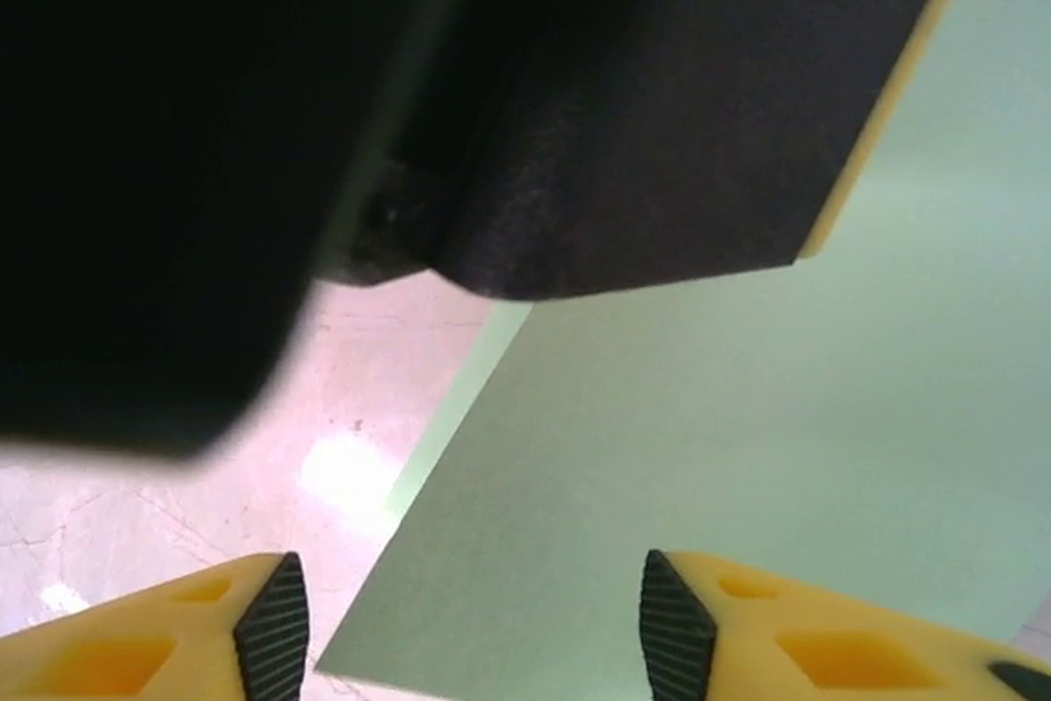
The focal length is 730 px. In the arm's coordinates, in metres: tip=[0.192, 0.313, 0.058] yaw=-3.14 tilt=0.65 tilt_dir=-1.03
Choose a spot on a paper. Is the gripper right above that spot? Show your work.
Paper: pixel (712, 480)
Going straight down, the gripper lands at: (566, 518)
Gap right in the image ≈ 0.026 m
Gap up in the image ≈ 0.008 m
Image right, in the arm's axes = (cos(yaw), sin(yaw)) = (cos(-3.14), sin(-3.14)) = (-1.000, -0.002)
Image up, in the arm's axes = (-sin(yaw), cos(yaw)) = (0.002, -1.000)
Move = gap right × image right + gap up × image up = 0.026 × (-1.000, -0.002) + 0.008 × (0.002, -1.000) = (-0.026, -0.008) m
New position = tip + move = (0.192, 0.313) + (-0.026, -0.008) = (0.166, 0.305) m
Length of the move = √((-0.026)² + (-0.008)²) = 0.027 m
Lined up (within 0.02 m)? 0.027 ≥ 0.02, so no
